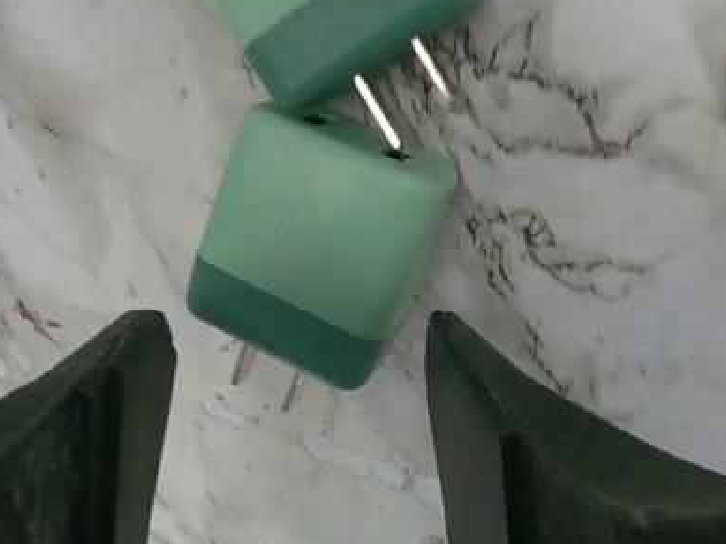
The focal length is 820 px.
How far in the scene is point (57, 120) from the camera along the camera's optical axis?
192mm

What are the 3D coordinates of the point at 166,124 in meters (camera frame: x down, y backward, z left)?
(-0.034, -0.183, 0.045)

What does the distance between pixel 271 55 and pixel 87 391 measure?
6.9 cm

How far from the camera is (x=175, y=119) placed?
18.2 centimetres

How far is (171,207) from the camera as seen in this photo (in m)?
0.19

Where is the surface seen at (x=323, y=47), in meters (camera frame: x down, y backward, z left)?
(-0.039, -0.139, 0.007)

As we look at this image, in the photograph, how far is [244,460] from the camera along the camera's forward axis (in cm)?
20.5

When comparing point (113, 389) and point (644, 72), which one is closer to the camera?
point (113, 389)

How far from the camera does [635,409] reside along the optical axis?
0.17 metres

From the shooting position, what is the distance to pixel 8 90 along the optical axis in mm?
194

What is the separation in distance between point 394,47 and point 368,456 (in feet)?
0.32

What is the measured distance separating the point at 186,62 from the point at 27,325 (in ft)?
0.29

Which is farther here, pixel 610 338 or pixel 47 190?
pixel 47 190

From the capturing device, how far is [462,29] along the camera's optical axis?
156 millimetres

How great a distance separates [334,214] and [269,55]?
3.1 centimetres

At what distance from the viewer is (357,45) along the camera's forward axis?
0.449ft

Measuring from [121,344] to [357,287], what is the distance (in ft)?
0.15

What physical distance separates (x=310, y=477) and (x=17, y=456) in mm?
124

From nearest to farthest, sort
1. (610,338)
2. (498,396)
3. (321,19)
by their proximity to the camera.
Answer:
(498,396) < (321,19) < (610,338)

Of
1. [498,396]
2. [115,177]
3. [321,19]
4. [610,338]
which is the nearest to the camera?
[498,396]

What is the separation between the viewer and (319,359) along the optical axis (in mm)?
155

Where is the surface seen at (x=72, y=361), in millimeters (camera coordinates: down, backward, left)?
(13, -115, 42)

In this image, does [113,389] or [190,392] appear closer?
[113,389]
